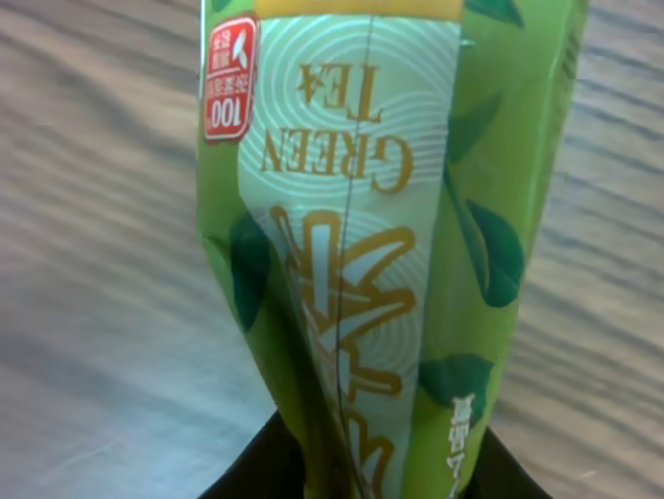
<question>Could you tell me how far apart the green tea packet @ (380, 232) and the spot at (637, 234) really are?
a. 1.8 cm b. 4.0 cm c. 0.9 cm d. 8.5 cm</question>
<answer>d. 8.5 cm</answer>
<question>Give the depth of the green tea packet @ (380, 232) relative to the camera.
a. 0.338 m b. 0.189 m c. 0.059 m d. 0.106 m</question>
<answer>c. 0.059 m</answer>
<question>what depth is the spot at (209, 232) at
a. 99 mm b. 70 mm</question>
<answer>b. 70 mm</answer>
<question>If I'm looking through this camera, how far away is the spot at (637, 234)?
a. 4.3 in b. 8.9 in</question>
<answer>a. 4.3 in</answer>
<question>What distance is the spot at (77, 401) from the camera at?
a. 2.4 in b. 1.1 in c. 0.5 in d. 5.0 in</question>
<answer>d. 5.0 in</answer>
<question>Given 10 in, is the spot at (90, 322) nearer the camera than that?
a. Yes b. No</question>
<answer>a. Yes</answer>
